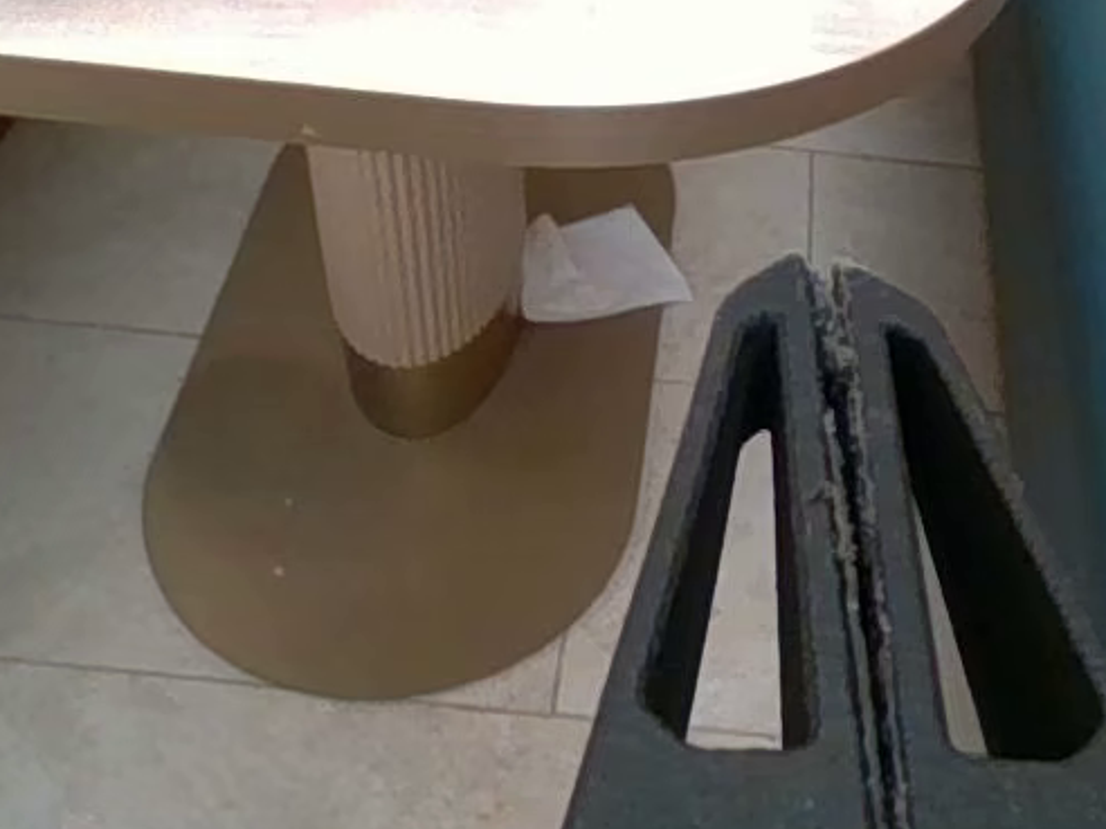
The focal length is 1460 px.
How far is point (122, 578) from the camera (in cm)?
106.8
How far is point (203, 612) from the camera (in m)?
1.055
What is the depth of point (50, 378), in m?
1.186
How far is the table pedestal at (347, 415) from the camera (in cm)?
118.7
